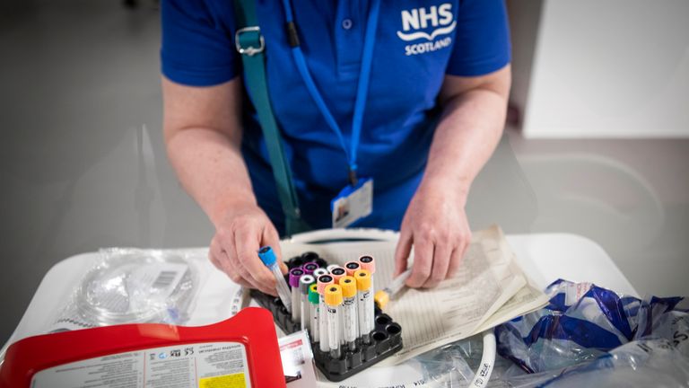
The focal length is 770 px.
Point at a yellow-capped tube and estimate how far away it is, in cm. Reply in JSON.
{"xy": [334, 318], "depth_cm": 87.6}
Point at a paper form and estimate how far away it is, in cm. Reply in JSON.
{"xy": [453, 298], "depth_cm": 102.5}
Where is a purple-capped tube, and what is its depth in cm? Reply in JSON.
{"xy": [295, 294], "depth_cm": 93.7}
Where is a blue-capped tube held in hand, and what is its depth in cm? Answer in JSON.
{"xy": [278, 276], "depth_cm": 96.8}
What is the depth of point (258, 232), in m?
1.015
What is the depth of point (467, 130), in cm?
119.2
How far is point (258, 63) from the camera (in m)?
1.131
